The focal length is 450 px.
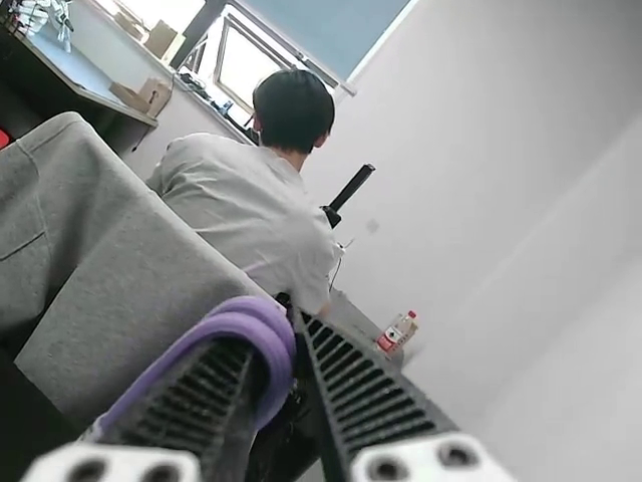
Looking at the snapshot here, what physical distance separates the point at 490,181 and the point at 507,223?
20.5 cm

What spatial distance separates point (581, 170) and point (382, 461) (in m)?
2.22

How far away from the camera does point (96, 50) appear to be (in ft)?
7.97

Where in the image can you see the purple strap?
(246, 325)

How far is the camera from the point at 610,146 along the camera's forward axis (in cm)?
195.5

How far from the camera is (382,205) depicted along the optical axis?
2.14 meters

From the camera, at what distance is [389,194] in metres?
2.14

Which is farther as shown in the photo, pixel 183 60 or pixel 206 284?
pixel 183 60

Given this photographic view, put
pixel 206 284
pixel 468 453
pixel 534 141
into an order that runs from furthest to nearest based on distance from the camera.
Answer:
pixel 534 141 > pixel 206 284 > pixel 468 453

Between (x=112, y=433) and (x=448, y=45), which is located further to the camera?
(x=448, y=45)

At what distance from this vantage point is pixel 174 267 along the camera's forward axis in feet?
1.83

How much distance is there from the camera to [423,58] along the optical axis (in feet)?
7.00

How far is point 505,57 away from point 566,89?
0.30 meters

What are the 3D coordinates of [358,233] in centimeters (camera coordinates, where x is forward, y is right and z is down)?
(215.8, 14.2, -3.8)

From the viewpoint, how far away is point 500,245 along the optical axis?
2038mm

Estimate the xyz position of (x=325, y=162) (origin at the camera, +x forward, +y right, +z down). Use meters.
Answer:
(2.209, -0.017, -0.388)

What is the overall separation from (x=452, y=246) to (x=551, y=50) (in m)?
0.97

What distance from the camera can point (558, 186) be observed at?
199.7cm
